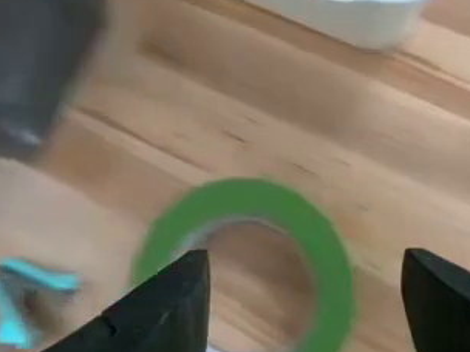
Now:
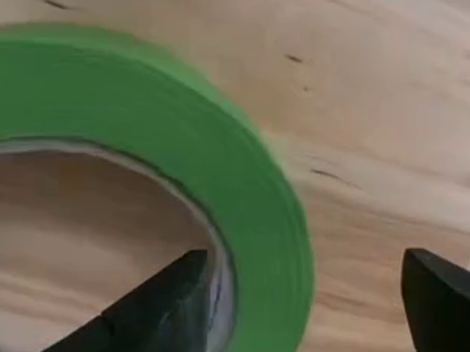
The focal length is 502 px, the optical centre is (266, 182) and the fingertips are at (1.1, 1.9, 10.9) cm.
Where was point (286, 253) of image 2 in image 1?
[340, 297]
